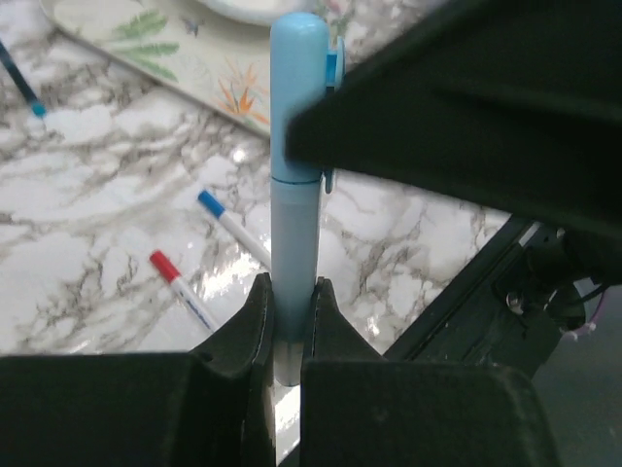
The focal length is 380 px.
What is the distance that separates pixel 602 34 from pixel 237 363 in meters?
0.090

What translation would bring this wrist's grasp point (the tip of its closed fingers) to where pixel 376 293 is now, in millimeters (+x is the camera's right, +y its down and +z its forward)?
(76, 42, 271)

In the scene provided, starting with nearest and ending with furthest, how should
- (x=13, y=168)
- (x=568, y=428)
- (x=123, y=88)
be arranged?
1. (x=13, y=168)
2. (x=123, y=88)
3. (x=568, y=428)

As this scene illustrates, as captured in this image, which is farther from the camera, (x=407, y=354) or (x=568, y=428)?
(x=568, y=428)

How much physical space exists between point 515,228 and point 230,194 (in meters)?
0.422

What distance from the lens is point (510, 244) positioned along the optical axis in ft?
1.787

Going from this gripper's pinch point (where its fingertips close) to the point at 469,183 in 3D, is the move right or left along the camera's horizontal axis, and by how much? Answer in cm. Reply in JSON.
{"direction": "right", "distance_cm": 4.1}

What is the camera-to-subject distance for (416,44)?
0.074 metres

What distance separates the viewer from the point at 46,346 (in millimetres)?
283

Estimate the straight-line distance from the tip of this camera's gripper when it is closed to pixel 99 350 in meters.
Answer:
0.229

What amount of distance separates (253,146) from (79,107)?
17.4 centimetres

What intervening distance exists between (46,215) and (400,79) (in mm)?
343

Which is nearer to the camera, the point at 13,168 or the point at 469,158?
the point at 469,158

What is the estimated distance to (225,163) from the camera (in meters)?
0.408

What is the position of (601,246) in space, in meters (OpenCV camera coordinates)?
(0.341, 0.010, 0.446)

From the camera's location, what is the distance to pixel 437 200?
518 millimetres

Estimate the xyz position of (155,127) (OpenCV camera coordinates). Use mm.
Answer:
(-164, -114, 390)

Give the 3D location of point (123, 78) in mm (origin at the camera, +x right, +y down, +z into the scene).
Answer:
(-201, -169, 399)

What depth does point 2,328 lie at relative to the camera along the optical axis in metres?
0.277

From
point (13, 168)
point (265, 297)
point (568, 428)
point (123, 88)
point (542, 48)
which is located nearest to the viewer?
point (542, 48)

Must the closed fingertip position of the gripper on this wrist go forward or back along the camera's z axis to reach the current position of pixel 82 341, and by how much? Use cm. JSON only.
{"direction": "forward", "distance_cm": 14.4}

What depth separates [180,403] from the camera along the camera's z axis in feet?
0.108

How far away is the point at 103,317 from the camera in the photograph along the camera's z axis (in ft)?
1.003

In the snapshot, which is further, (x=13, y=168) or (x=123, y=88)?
(x=123, y=88)

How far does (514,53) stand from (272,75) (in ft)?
0.168

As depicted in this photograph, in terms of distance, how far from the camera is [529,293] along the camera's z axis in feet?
1.660

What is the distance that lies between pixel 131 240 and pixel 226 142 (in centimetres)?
15.0
